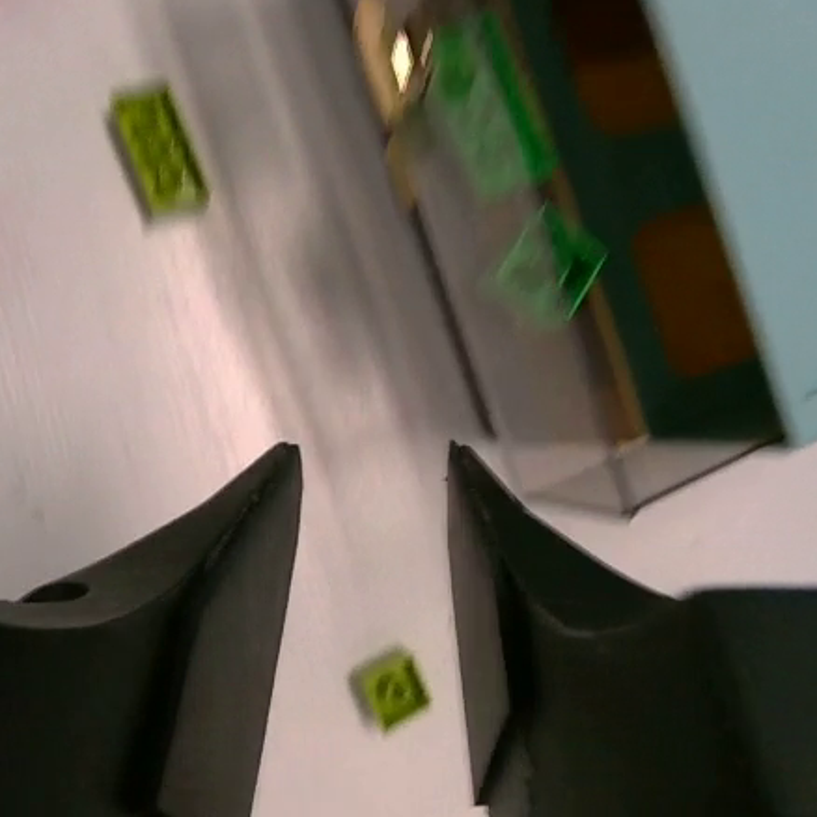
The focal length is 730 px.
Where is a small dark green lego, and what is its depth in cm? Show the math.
Position in the image: (388, 685)
Opposite edges: (362, 704), (419, 675)
Size in the image = √((419 − 362)² + (704 − 675)²) = 64 px
Physical size ≈ 3.5 cm
Depth = focal length × physical size / size in the image = 730 × 3.5 / 64 = 39.9 cm
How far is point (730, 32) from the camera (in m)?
0.239
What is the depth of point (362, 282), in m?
0.434
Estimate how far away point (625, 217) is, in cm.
30.6
